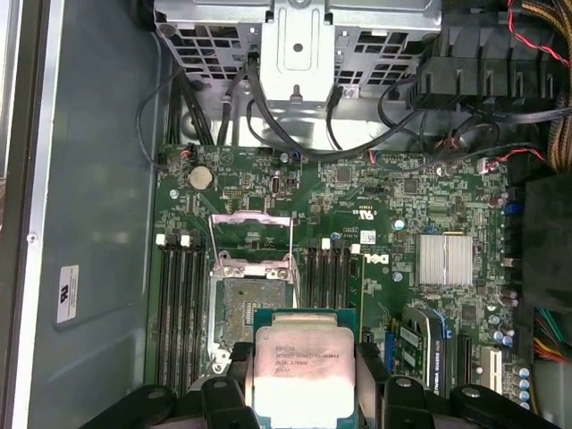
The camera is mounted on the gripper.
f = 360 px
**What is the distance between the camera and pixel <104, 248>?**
0.231m

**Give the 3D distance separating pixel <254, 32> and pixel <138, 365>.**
0.276m

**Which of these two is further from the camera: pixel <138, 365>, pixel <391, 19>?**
pixel <138, 365>

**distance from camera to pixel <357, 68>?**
0.289m

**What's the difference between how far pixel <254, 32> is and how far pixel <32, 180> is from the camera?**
0.086m

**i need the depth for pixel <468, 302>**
0.298m

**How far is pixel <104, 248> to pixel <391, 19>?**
0.243m

